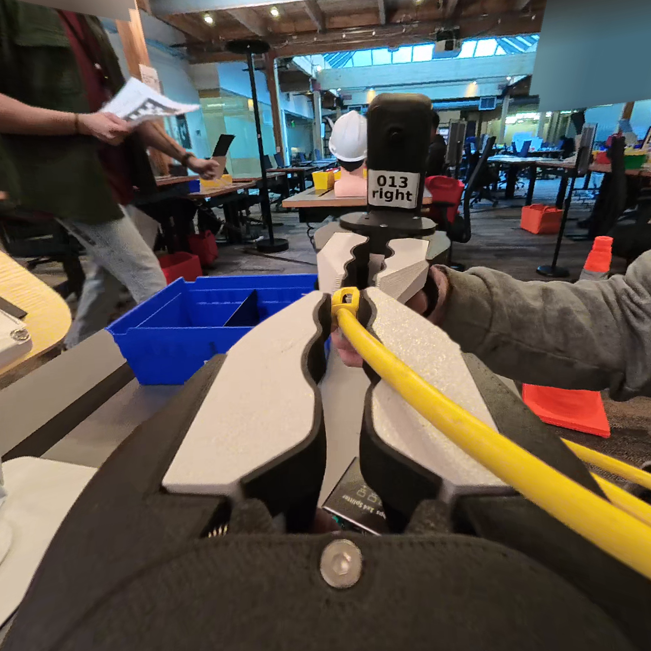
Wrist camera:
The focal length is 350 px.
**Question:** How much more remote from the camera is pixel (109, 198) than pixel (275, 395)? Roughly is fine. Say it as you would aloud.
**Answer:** One hundred twenty-four centimetres

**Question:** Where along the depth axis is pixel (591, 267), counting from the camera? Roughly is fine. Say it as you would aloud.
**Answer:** One hundred thirteen centimetres

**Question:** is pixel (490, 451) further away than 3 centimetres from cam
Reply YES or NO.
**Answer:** YES

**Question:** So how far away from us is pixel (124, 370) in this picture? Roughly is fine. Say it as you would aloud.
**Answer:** Fifty-eight centimetres

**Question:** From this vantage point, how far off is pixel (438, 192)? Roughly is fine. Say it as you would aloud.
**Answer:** Two hundred thirty centimetres

